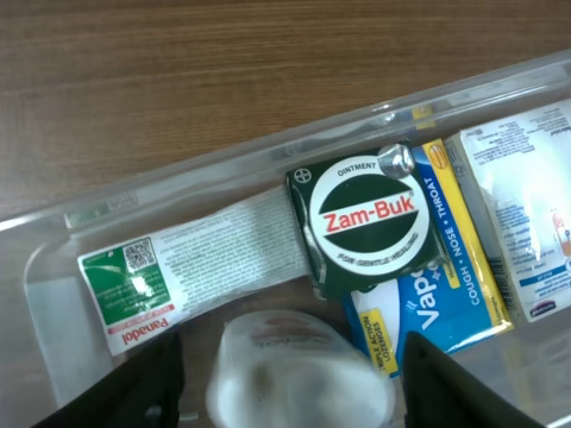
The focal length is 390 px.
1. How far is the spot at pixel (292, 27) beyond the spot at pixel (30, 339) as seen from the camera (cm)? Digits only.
3.3
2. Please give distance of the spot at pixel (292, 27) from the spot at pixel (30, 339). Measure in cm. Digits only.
24.0
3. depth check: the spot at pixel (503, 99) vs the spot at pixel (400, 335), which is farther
spot at pixel (503, 99)
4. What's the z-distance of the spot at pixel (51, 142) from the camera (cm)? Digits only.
22.6
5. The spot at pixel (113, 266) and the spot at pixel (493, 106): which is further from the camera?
spot at pixel (493, 106)
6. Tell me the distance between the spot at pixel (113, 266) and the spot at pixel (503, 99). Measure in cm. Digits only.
26.0
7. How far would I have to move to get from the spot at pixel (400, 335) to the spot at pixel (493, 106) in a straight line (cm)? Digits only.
16.7
